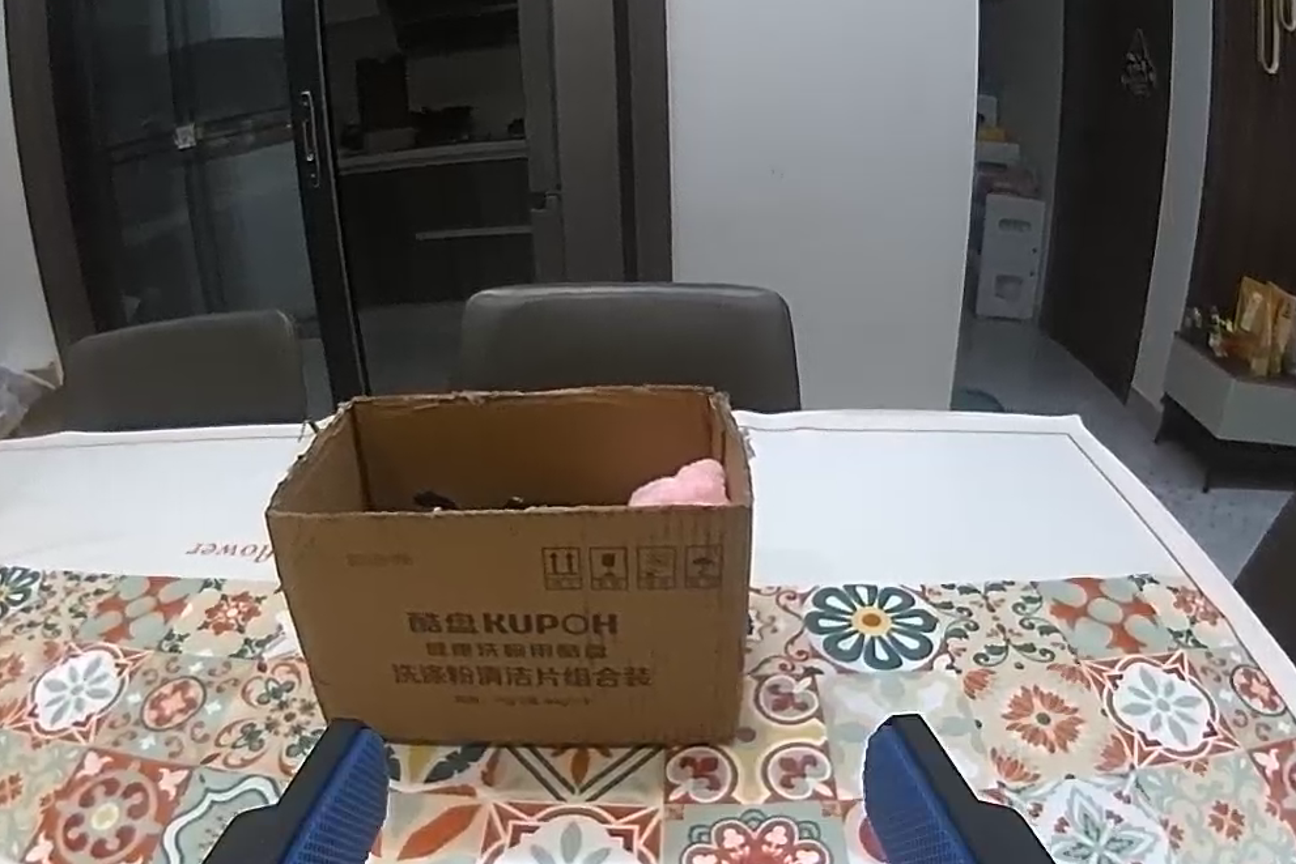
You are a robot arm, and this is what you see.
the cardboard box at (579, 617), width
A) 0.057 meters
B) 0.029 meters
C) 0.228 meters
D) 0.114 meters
C
